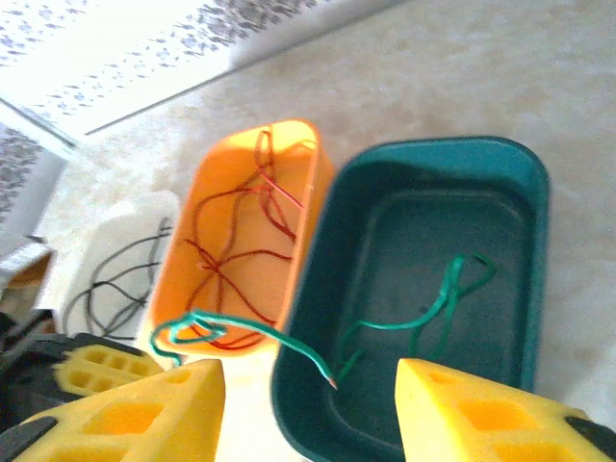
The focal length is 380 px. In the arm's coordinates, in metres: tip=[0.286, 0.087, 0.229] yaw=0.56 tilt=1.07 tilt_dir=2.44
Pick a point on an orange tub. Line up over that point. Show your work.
Orange tub: pixel (322, 173)
Going straight down, the gripper lands at: (463, 427)
Offset right in the picture ≈ -0.074 m
Offset up in the picture ≈ 0.214 m
Picture right, in the arm's axes = (cos(yaw), sin(yaw)) = (cos(0.56), sin(0.56)) = (0.847, 0.531)
Picture up, in the arm's axes = (-sin(yaw), cos(yaw)) = (-0.531, 0.847)
Move = offset right · picture right + offset up · picture up = -0.074 · (0.847, 0.531) + 0.214 · (-0.531, 0.847) = (-0.176, 0.142) m
Target = tip + move = (0.286, 0.087) + (-0.176, 0.142) = (0.110, 0.229) m
Length of the move = √((-0.176)² + 0.142²) = 0.226 m
Lined up before moving (within 0.02 m)? 0.226 ≥ 0.02, so no
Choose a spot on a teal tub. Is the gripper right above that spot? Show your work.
Teal tub: pixel (529, 192)
Going straight down, the gripper lands at: (463, 427)
Offset right in the picture ≈ 0.083 m
Offset up in the picture ≈ 0.147 m
Picture right, in the arm's axes = (cos(yaw), sin(yaw)) = (cos(0.56), sin(0.56)) = (0.847, 0.531)
Picture up, in the arm's axes = (-sin(yaw), cos(yaw)) = (-0.531, 0.847)
Move = offset right · picture right + offset up · picture up = 0.083 · (0.847, 0.531) + 0.147 · (-0.531, 0.847) = (-0.008, 0.169) m
Target = tip + move = (0.286, 0.087) + (-0.008, 0.169) = (0.278, 0.256) m
Length of the move = √((-0.008)² + 0.169²) = 0.169 m
Lined up (within 0.02 m)? 0.169 ≥ 0.02, so no
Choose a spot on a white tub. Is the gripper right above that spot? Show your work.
White tub: pixel (159, 204)
Going straight down, the gripper lands at: (463, 427)
Offset right in the picture ≈ -0.302 m
Offset up in the picture ≈ 0.259 m
Picture right, in the arm's axes = (cos(yaw), sin(yaw)) = (cos(0.56), sin(0.56)) = (0.847, 0.531)
Picture up, in the arm's axes = (-sin(yaw), cos(yaw)) = (-0.531, 0.847)
Move = offset right · picture right + offset up · picture up = -0.302 · (0.847, 0.531) + 0.259 · (-0.531, 0.847) = (-0.393, 0.059) m
Target = tip + move = (0.286, 0.087) + (-0.393, 0.059) = (-0.107, 0.146) m
Length of the move = √((-0.393)² + 0.059²) = 0.397 m
Lined up (within 0.02 m)? 0.397 ≥ 0.02, so no
